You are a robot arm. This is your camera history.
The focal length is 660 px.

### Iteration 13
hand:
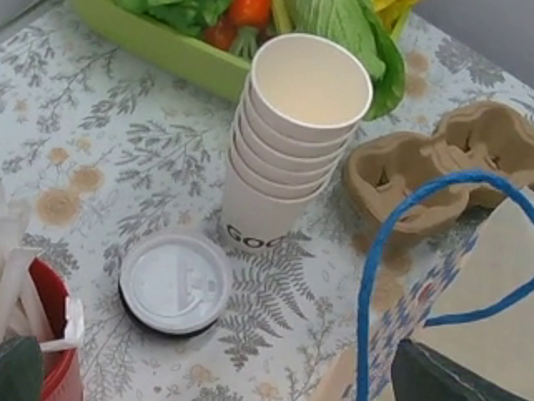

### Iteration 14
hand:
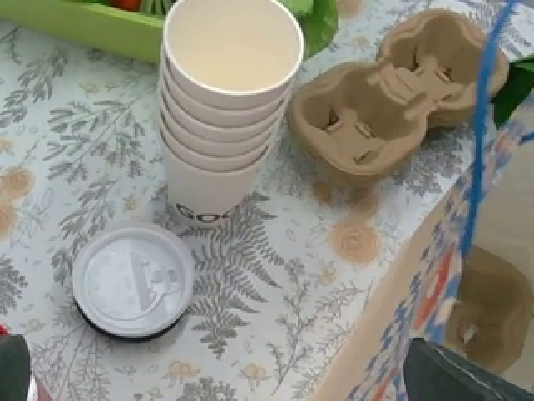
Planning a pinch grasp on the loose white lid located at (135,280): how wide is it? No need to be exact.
The loose white lid located at (135,280) has a width of 93 millimetres.
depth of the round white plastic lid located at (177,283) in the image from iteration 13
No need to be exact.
The round white plastic lid located at (177,283) in the image from iteration 13 sits 553 millimetres from the camera.
